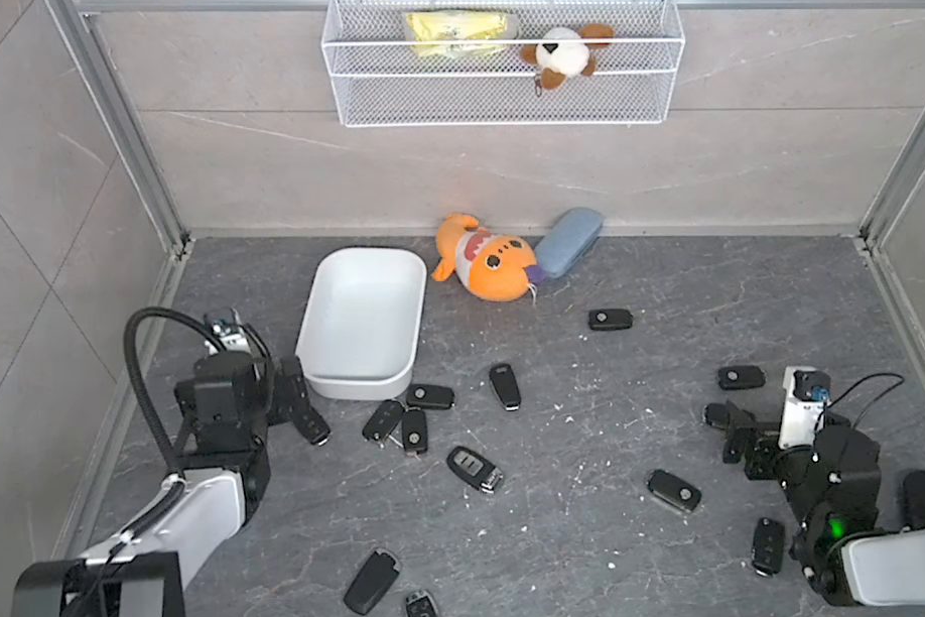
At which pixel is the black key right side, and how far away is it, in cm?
(739, 377), 104.5 cm
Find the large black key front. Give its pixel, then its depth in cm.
(374, 579), 86.7 cm
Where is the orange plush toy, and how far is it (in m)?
(489, 265), 1.074 m
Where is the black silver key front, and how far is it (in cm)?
(422, 614), 83.5 cm
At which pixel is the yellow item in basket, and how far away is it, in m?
(431, 33), 0.859 m
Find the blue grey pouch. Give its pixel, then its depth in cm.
(572, 235), 119.5 cm
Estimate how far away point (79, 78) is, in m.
1.00
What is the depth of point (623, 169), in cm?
118.8
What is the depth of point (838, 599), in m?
0.69
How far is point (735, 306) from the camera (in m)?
1.14
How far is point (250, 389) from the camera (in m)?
0.72
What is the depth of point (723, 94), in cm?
104.7
